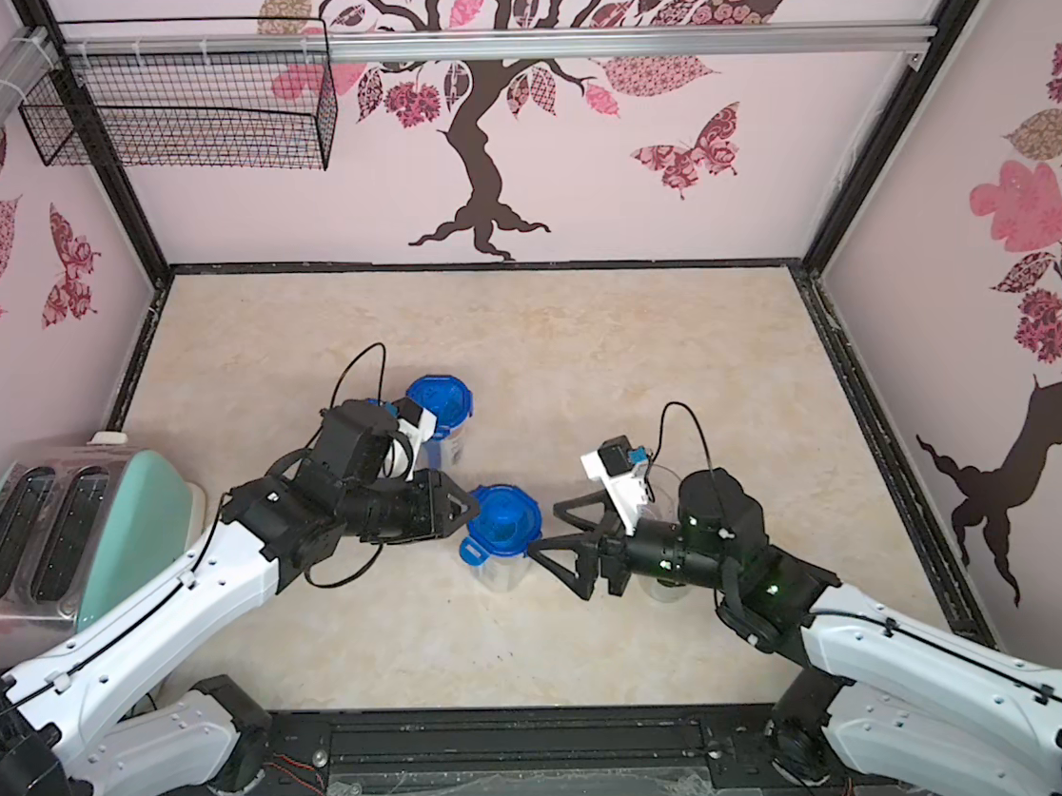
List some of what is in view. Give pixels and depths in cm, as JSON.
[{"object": "black base rail frame", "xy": [678, 751], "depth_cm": 76.8}]
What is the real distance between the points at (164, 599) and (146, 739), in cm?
15.6
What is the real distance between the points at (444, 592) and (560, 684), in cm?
17.4
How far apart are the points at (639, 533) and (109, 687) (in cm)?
47.9
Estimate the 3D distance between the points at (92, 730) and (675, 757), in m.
0.613
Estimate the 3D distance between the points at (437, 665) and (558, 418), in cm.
38.8
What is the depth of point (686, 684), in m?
0.809
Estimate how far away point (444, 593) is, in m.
0.876
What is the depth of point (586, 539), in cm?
67.6
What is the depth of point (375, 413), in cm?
63.9
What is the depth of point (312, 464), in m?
0.609
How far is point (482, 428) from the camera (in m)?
1.028
